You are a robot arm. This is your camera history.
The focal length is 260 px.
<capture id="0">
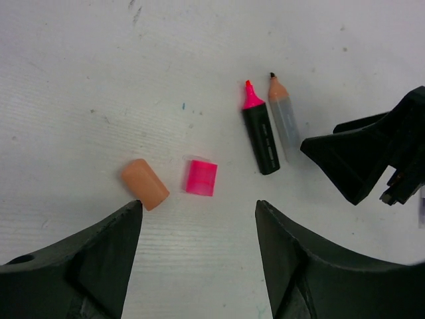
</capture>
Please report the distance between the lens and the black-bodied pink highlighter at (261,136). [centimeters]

26.5 cm

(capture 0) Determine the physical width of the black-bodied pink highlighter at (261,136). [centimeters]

2.5 cm

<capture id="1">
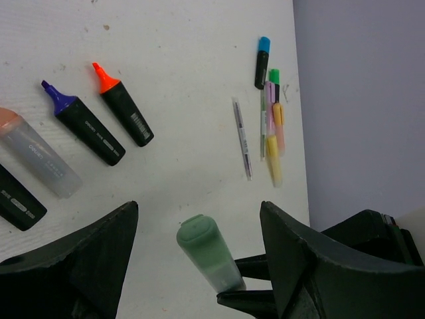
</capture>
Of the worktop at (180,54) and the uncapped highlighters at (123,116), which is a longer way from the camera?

the worktop

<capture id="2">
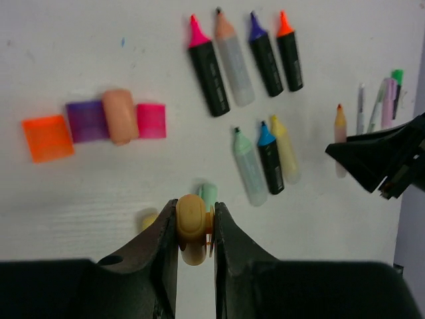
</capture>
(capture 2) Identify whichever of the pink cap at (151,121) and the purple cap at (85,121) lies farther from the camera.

the pink cap

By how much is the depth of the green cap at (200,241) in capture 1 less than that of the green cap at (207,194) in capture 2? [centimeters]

12.4 cm

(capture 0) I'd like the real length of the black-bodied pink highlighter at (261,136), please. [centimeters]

9.8 cm

